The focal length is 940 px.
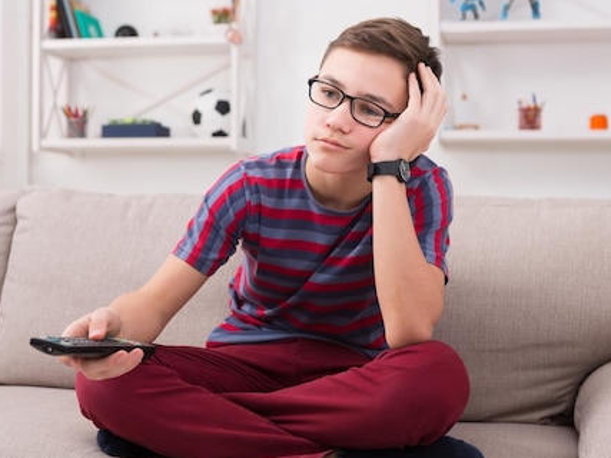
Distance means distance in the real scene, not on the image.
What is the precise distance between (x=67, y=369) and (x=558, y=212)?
95 cm

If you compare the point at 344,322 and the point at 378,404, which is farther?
the point at 344,322

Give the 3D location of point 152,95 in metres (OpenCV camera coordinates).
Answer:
(-0.55, -0.48, 3.37)

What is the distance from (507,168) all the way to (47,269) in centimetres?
172

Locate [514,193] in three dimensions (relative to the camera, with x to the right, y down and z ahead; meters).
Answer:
(0.68, -0.11, 3.08)

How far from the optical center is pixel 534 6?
293 centimetres

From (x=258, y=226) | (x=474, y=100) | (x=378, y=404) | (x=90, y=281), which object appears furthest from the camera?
(x=474, y=100)

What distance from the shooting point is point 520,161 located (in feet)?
10.0

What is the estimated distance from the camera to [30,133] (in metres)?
3.50

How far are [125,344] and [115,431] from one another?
0.16m

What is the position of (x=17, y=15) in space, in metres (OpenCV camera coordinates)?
(-1.07, -0.80, 3.48)

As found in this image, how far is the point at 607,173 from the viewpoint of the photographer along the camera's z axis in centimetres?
300

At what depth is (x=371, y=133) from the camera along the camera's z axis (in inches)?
56.1

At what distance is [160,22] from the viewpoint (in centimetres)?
336

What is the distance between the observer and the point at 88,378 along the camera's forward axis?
127cm

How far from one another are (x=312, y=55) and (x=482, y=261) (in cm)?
174

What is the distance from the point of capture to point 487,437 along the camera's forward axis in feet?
4.85

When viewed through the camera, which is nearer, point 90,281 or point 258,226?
point 258,226

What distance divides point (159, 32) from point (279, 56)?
45cm

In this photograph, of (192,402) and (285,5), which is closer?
(192,402)

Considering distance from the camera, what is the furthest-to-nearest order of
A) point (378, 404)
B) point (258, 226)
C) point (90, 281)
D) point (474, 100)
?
1. point (474, 100)
2. point (90, 281)
3. point (258, 226)
4. point (378, 404)

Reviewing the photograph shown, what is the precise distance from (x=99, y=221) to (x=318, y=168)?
61 cm

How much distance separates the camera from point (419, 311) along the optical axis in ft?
4.48
